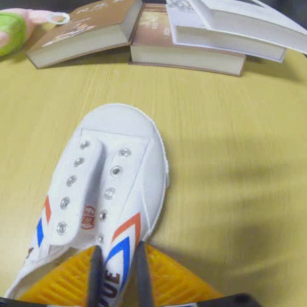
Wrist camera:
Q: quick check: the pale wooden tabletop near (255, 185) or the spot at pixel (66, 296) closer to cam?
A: spot at pixel (66, 296)
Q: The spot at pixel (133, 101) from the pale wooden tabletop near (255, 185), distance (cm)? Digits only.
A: 16.7
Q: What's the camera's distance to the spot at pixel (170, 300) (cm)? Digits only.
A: 7.7
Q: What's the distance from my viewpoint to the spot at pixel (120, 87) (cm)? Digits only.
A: 26.0
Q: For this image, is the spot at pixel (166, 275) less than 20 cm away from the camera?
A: Yes
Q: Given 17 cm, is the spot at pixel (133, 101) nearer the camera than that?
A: No
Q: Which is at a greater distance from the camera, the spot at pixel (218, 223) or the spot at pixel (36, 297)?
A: spot at pixel (218, 223)
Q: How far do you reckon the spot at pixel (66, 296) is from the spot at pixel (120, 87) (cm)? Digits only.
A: 25.4
